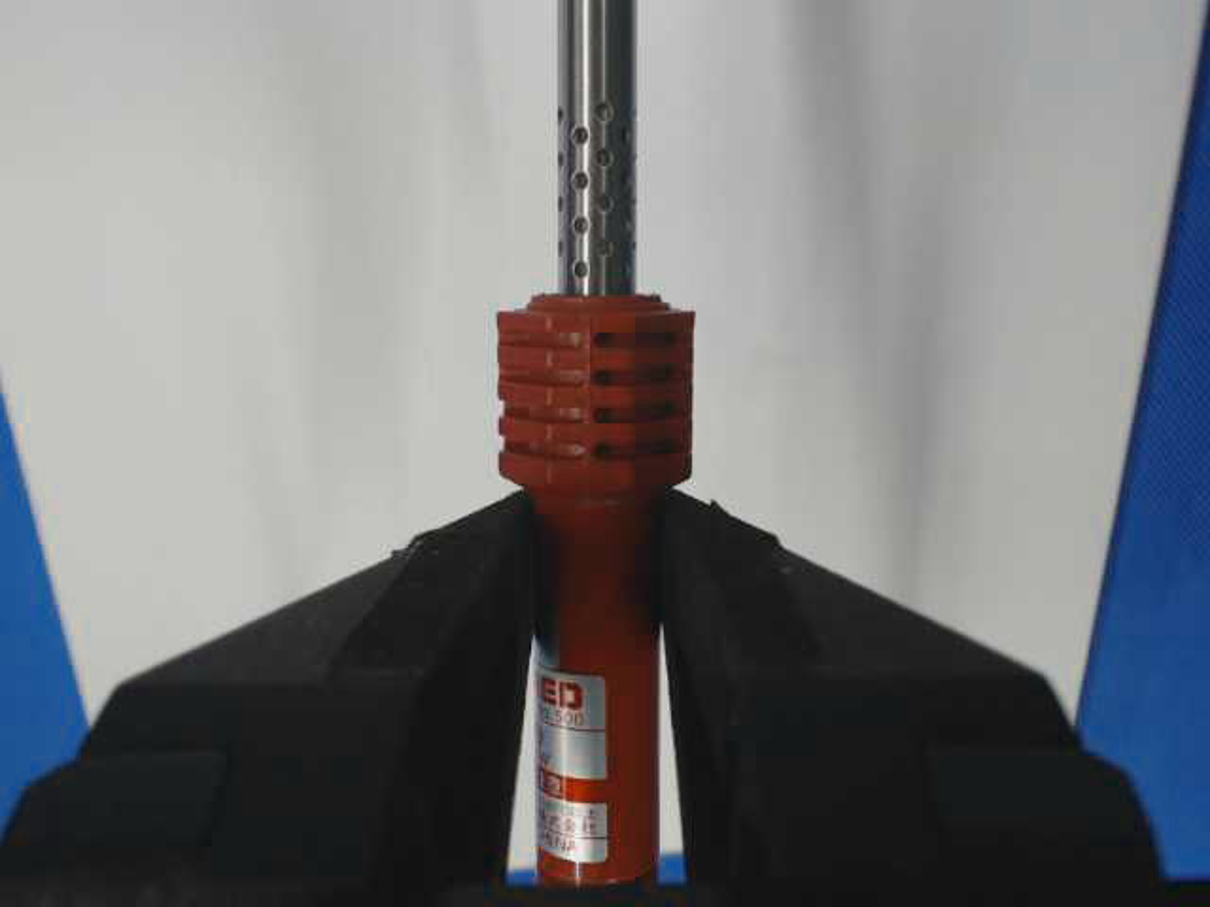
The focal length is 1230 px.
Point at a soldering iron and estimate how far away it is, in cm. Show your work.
Position in the image: (590, 569)
Edge pixels: (501, 443), (691, 443)
Apparent size = 691 - 501 = 190 px
Physical size ~ 2.4 cm
Depth = focal length * physical size / apparent size = 1230 * 2.4 / 190 = 15.5 cm
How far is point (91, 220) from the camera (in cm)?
21.8
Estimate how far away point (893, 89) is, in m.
0.225
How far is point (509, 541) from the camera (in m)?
0.129
